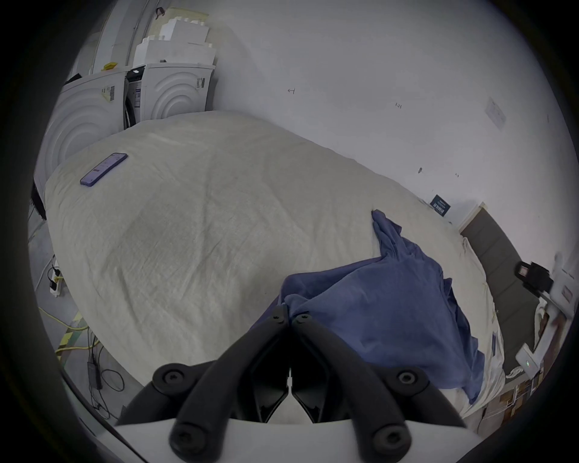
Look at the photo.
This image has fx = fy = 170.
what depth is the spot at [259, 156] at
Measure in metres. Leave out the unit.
0.513
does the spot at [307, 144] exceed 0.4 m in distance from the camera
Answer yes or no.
yes
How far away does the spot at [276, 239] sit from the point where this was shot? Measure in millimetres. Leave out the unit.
305
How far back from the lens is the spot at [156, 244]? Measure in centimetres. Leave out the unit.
21.7
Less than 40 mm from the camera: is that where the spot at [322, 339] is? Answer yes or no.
no
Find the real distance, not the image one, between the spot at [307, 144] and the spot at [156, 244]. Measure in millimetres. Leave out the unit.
850
